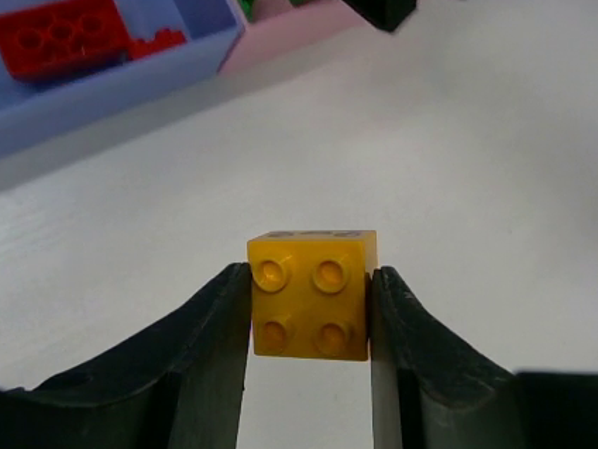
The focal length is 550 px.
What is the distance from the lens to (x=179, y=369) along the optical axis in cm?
8.2

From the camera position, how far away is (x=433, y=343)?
9.1 centimetres

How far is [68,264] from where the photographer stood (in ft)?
0.992

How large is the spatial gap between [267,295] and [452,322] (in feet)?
0.891

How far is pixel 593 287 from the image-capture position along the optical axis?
0.433 meters

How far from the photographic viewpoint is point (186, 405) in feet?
0.271

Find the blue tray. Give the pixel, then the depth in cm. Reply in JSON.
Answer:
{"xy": [78, 102], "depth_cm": 26.6}

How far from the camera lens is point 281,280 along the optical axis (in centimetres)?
13.9

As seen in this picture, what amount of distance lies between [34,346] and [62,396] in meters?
0.256

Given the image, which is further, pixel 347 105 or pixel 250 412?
pixel 347 105

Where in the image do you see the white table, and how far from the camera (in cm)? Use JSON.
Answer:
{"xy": [557, 180], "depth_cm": 43.4}

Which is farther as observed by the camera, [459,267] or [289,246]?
[459,267]

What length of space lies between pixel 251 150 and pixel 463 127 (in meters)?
0.166

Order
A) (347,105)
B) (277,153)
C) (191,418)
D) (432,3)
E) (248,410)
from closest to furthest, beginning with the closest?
(191,418) → (248,410) → (277,153) → (347,105) → (432,3)

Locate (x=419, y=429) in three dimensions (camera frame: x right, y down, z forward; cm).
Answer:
(1.4, 2.4, 6.5)

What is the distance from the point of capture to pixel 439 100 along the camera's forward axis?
15.85 inches

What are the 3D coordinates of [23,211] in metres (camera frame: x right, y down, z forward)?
(-0.146, -0.007, 0.298)

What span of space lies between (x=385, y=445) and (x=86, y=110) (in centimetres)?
24.8

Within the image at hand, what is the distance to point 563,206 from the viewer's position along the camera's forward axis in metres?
0.433
